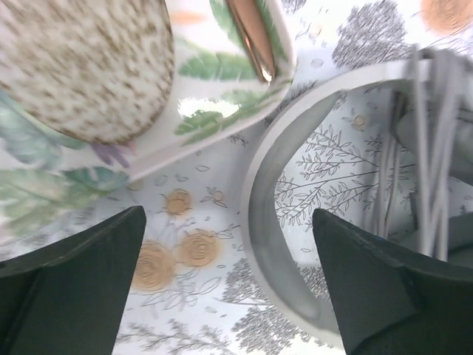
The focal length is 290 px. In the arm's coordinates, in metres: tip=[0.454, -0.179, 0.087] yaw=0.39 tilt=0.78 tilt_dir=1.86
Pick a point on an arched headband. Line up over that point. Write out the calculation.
Arched headband: pixel (259, 207)
Going straight down, the gripper lands at: (220, 195)
Offset right in the picture ≈ 0.022 m
Offset up in the picture ≈ -0.002 m
Picture right, in the arm's axes = (cos(yaw), sin(yaw)) = (cos(0.39), sin(0.39)) = (0.925, 0.380)
Picture up, in the arm's axes = (-sin(yaw), cos(yaw)) = (-0.380, 0.925)
Move = offset right · picture right + offset up · picture up = 0.022 · (0.925, 0.380) + (-0.002) · (-0.380, 0.925) = (0.021, 0.007) m
Target = tip + move = (0.454, -0.179) + (0.021, 0.007) = (0.475, -0.172) m
Distance to move = √(0.021² + 0.007²) = 0.022 m
Lined up already (within 0.02 m)? 0.022 ≥ 0.02, so no
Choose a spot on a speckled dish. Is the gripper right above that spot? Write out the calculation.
Speckled dish: pixel (81, 66)
Going straight down, the gripper lands at: (220, 195)
Offset right in the picture ≈ -0.090 m
Offset up in the picture ≈ 0.084 m
Picture right, in the arm's axes = (cos(yaw), sin(yaw)) = (cos(0.39), sin(0.39)) = (0.925, 0.380)
Picture up, in the arm's axes = (-sin(yaw), cos(yaw)) = (-0.380, 0.925)
Move = offset right · picture right + offset up · picture up = -0.090 · (0.925, 0.380) + 0.084 · (-0.380, 0.925) = (-0.115, 0.044) m
Target = tip + move = (0.454, -0.179) + (-0.115, 0.044) = (0.339, -0.135) m
Distance to move = √((-0.115)² + 0.044²) = 0.123 m
Lined up (within 0.02 m)? 0.123 ≥ 0.02, so no
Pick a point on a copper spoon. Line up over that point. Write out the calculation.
Copper spoon: pixel (251, 37)
Going straight down, the gripper lands at: (220, 195)
Offset right in the picture ≈ 0.019 m
Offset up in the picture ≈ 0.108 m
Picture right, in the arm's axes = (cos(yaw), sin(yaw)) = (cos(0.39), sin(0.39)) = (0.925, 0.380)
Picture up, in the arm's axes = (-sin(yaw), cos(yaw)) = (-0.380, 0.925)
Move = offset right · picture right + offset up · picture up = 0.019 · (0.925, 0.380) + 0.108 · (-0.380, 0.925) = (-0.023, 0.107) m
Target = tip + move = (0.454, -0.179) + (-0.023, 0.107) = (0.431, -0.072) m
Distance to move = √((-0.023)² + 0.107²) = 0.109 m
Lined up already (within 0.02 m)? 0.109 ≥ 0.02, so no
